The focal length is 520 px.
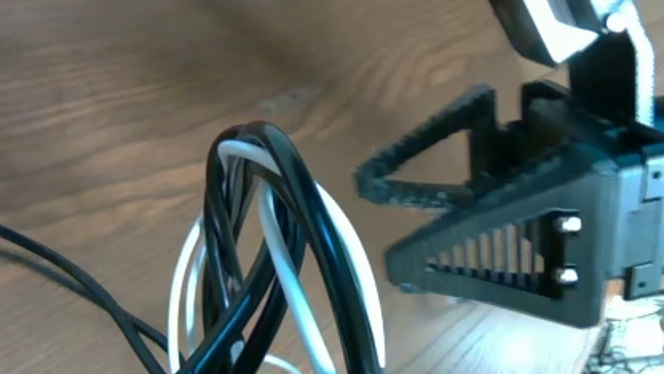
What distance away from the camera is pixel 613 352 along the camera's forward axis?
2689 millimetres

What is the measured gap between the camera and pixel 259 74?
474 mm

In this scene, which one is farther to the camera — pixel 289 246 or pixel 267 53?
pixel 267 53

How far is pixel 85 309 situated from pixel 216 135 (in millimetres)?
164

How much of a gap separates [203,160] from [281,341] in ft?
0.499

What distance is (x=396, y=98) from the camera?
59.7 centimetres

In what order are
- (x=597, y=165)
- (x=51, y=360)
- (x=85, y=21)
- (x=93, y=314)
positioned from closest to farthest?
1. (x=597, y=165)
2. (x=51, y=360)
3. (x=93, y=314)
4. (x=85, y=21)

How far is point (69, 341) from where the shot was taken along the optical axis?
31.2cm

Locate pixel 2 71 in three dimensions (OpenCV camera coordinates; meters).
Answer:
(-0.201, -0.070, 0.339)

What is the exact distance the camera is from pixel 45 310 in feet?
1.017

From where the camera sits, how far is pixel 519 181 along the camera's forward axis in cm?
17.1

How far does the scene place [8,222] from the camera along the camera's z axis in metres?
0.314

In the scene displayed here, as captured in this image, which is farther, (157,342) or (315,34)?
(315,34)

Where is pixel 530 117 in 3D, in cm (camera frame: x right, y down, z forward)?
(8.7, -3.0, 22.2)

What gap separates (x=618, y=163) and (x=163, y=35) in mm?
360

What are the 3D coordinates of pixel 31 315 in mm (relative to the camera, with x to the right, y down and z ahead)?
(-171, 74, 305)

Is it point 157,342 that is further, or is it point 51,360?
point 157,342

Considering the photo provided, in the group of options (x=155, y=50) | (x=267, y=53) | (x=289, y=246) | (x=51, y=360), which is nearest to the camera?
(x=289, y=246)

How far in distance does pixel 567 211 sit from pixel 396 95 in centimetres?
45.0

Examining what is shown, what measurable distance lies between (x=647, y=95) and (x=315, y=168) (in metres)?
0.329

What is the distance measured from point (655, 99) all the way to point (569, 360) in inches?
22.61

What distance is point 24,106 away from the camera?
0.340 m

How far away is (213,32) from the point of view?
45.4 cm
